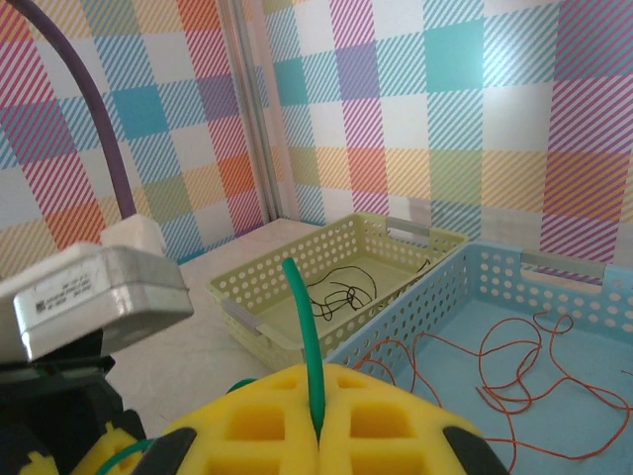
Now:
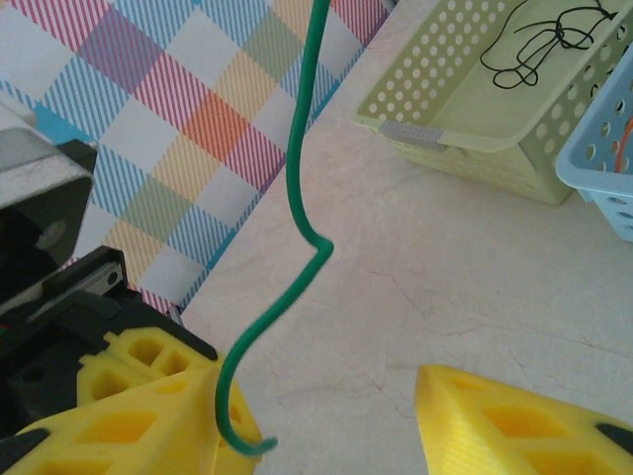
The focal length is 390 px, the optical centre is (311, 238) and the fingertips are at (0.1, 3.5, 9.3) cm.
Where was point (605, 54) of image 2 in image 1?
[361, 320]
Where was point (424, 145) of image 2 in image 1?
[247, 327]
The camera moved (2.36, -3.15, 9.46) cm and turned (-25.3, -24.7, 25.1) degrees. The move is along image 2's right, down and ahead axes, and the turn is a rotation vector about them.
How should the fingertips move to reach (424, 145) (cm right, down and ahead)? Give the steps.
Same point in image 1: (247, 327)
Lens distortion: small
Corrected for the turn = (247, 327) rotated by (25.3, 24.7, -25.1) degrees = (422, 136)
Disparity in y = 136 - 145 = -9 px, too small to triangulate
Depth by eye: about 30.6 cm
Right of the camera = (x - centre x) * depth / focal length = (424 - 311) * 30.6 / 390 = 8.9 cm
Down from the camera = (y - centre y) * depth / focal length = (145 - 238) * 30.6 / 390 = -7.3 cm
Offset = (right, down, depth) - fingertips = (8.9, -7.3, 30.6) - (0.1, 3.5, 9.3) = (8.8, -10.8, 21.3) cm
If I closed now, would that point be between the fingertips? no
